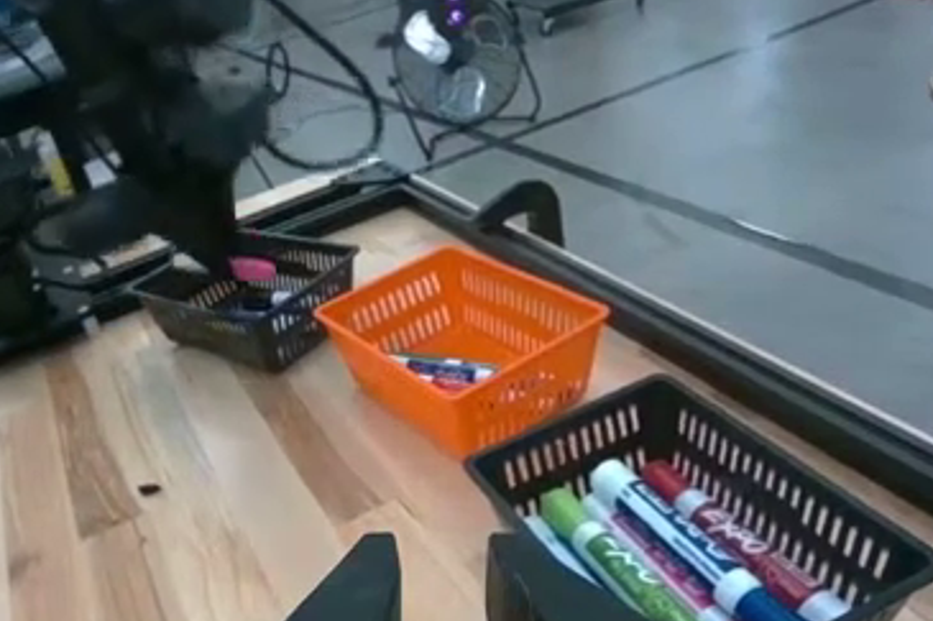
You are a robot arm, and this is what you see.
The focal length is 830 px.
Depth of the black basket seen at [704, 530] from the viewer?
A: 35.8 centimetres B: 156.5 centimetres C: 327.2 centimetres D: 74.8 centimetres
A: 35.8 centimetres

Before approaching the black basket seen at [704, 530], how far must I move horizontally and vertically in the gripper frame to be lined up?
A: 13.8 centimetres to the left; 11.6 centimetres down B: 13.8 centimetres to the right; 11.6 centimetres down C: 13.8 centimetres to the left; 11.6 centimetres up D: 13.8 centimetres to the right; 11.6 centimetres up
B: 13.8 centimetres to the right; 11.6 centimetres down

